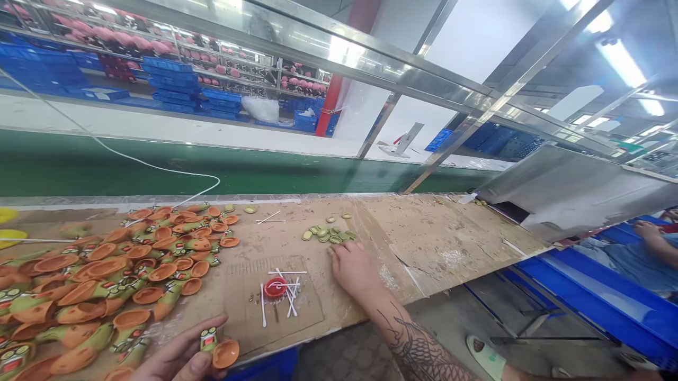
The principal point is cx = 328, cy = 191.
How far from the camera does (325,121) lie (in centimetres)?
171.8

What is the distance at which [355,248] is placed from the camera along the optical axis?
356 mm

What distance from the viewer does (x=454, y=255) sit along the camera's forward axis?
0.506 meters

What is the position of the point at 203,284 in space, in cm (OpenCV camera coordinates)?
(-23.0, 22.6, 30.4)

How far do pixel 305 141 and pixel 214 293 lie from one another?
1.079 meters

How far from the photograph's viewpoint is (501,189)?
881 mm

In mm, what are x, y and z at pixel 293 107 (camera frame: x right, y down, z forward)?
(-930, -3004, 4452)

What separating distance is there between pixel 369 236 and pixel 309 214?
0.642 ft

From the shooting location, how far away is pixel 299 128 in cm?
325.0

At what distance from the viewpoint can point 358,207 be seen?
588 millimetres

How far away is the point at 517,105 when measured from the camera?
6415mm

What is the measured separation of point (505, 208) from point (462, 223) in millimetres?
422

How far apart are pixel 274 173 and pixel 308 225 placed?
0.357m

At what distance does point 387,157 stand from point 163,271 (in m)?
1.259

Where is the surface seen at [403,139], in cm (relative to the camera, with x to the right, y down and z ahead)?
(55.8, -50.8, 122.2)

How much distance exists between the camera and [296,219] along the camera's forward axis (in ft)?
1.571

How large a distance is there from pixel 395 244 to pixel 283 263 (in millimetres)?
319

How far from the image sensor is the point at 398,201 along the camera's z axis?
0.685 metres
